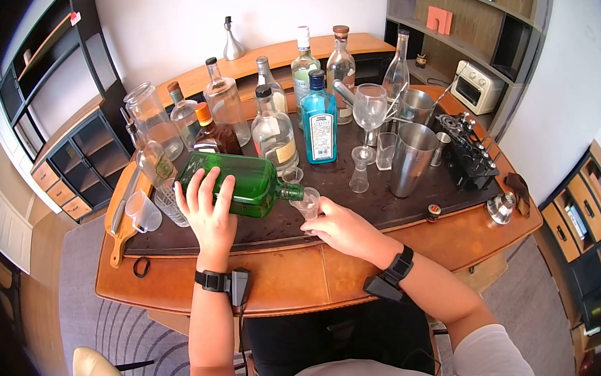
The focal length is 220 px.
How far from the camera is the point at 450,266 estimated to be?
359mm

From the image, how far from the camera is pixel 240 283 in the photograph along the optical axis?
352 mm

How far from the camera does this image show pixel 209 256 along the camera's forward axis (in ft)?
1.137

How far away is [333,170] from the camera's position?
552 mm

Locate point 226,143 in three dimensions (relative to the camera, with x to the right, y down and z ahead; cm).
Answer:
(-18.2, -10.8, 51.7)

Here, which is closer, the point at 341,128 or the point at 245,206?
the point at 245,206

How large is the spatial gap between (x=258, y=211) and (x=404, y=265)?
0.255 m

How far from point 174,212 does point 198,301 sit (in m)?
0.213

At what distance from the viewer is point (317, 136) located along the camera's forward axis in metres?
0.489

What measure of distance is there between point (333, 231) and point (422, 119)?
13.32 inches

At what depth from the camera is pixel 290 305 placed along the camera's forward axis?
365 millimetres

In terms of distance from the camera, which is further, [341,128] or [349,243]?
[341,128]

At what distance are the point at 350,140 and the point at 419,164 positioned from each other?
258 millimetres

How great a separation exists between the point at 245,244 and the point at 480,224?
1.804 ft

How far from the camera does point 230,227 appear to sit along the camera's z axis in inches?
14.15

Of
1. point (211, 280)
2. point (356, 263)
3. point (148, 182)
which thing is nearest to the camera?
point (211, 280)

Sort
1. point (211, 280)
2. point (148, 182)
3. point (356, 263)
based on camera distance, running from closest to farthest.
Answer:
point (211, 280) < point (356, 263) < point (148, 182)

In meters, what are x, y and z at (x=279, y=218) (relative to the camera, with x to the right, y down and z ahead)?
(-0.046, 0.066, 0.479)

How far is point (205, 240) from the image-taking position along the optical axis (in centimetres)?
34.4

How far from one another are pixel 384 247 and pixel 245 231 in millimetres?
295

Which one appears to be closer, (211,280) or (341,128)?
(211,280)

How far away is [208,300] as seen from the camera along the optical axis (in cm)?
32.2

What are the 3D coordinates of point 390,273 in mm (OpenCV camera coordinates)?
(150, 148, 337)
